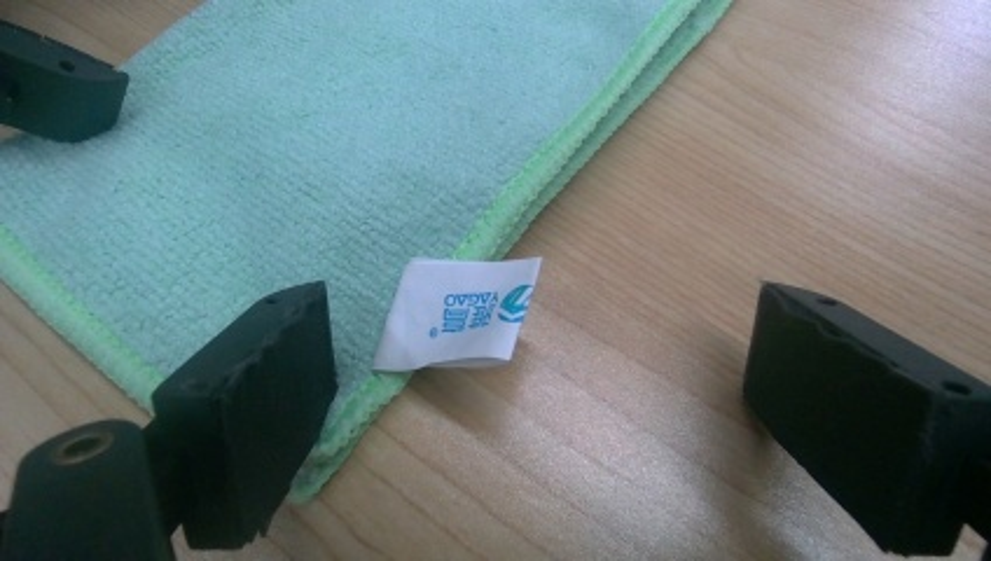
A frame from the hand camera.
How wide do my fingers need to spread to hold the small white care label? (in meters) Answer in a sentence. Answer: The real-world width of the small white care label is close to 0.024 metres.
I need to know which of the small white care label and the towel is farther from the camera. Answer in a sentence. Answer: Seen from the camera, of the small white care label and the towel the further one is the towel.
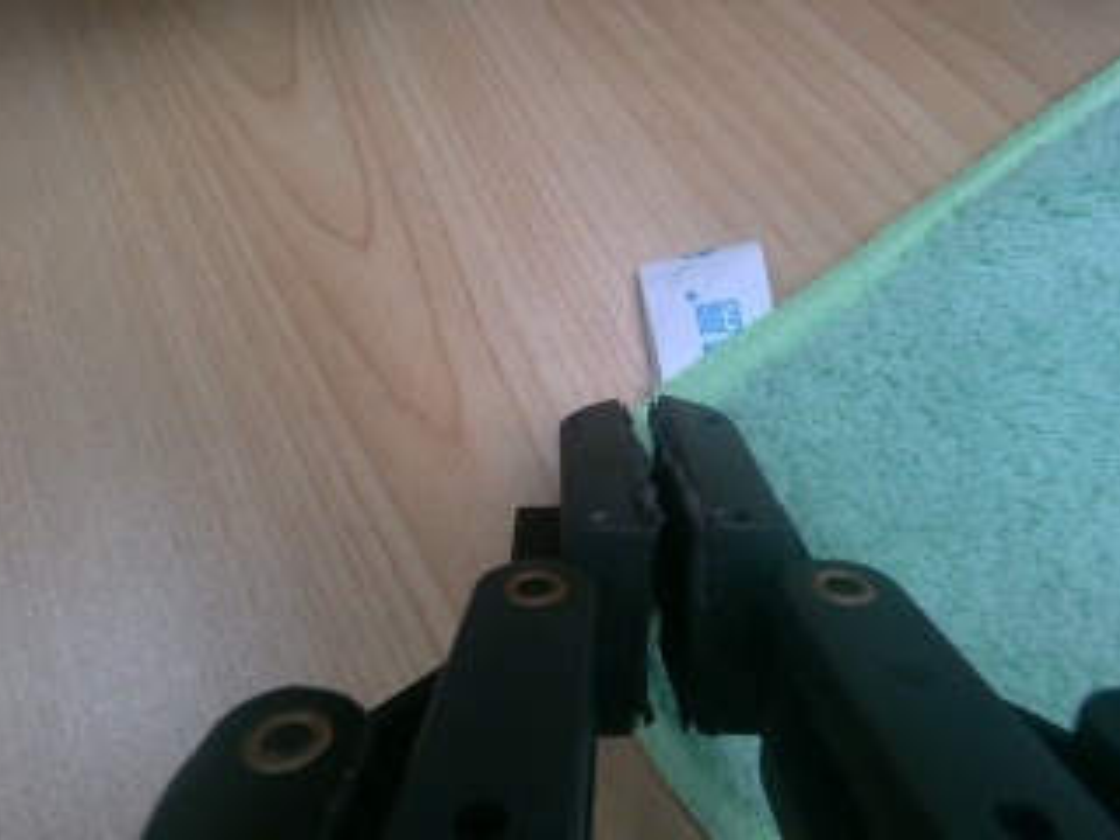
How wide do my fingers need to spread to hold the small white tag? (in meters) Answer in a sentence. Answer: The real-world width of the small white tag is close to 0.021 metres.
